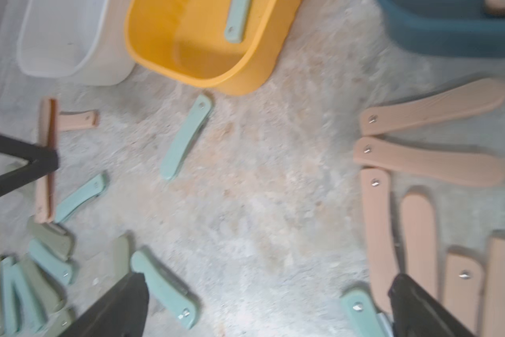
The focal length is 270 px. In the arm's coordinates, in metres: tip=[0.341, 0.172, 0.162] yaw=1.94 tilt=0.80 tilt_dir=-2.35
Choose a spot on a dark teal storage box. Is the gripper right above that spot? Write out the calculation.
Dark teal storage box: pixel (426, 6)
Spot straight below the gripper: (337, 237)
Error right in the image ≈ 0.087 m
Error up in the image ≈ 0.179 m
Image right, in the arm's axes = (cos(yaw), sin(yaw)) = (cos(1.94), sin(1.94)) = (-0.361, 0.933)
Image up, in the arm's axes = (-sin(yaw), cos(yaw)) = (-0.933, -0.361)
Move = error right × image right + error up × image up = 0.087 × (-0.361, 0.933) + 0.179 × (-0.933, -0.361) = (-0.198, 0.017) m
Target = tip + move = (0.341, 0.172) + (-0.198, 0.017) = (0.143, 0.189) m
Distance to move = √((-0.198)² + 0.017²) = 0.199 m
Lined up (within 0.02 m)? 0.199 ≥ 0.02, so no
